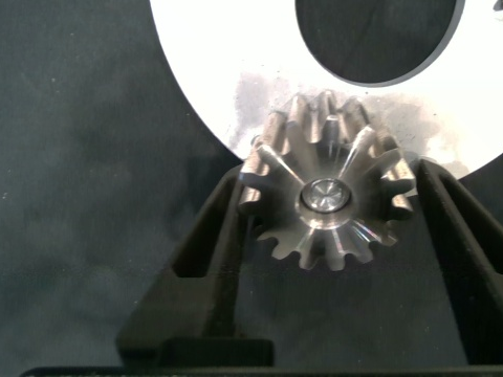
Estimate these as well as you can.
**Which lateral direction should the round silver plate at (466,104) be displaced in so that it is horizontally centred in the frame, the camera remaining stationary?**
Left

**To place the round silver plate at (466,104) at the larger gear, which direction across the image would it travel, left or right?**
Left

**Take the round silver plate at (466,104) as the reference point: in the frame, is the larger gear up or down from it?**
Down

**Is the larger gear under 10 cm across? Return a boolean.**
True

